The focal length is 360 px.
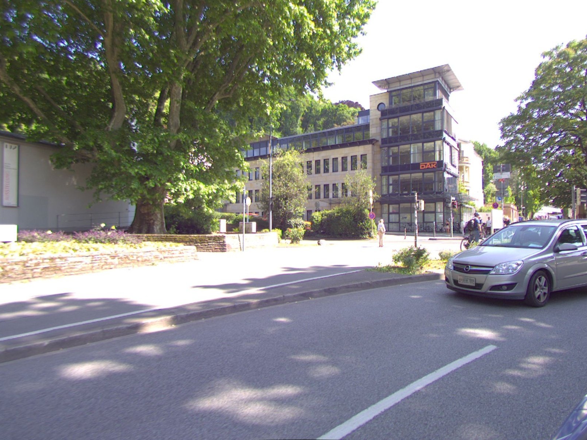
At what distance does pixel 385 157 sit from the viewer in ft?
143

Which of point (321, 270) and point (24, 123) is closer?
point (321, 270)

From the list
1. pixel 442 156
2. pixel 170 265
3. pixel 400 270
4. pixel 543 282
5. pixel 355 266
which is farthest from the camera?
pixel 442 156

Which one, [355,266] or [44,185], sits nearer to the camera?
[355,266]

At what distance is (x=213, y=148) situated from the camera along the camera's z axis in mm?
22268

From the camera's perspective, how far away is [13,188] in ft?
62.8

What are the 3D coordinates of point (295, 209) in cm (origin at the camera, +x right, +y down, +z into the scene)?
(22, -102, 3541)

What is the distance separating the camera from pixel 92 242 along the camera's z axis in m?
11.3

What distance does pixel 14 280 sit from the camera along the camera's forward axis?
8.60 metres

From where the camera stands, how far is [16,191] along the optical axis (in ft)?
63.3

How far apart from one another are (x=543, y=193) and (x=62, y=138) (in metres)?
54.3

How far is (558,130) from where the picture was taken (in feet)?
130

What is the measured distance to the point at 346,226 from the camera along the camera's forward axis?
32.2m

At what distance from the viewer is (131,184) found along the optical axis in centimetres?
1780

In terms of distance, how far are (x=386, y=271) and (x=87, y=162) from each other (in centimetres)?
2085

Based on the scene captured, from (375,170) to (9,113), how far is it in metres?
36.0

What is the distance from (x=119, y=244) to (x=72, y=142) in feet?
40.1

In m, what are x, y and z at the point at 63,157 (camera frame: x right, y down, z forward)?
(-11.92, -3.16, 19.26)

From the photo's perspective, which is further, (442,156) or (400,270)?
(442,156)

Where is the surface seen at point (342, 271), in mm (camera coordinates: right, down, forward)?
(1272, 1300, 9445)

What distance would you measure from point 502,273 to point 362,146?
40897mm

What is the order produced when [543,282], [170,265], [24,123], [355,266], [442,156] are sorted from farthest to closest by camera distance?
1. [442,156]
2. [24,123]
3. [170,265]
4. [355,266]
5. [543,282]

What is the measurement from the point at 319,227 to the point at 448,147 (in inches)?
723
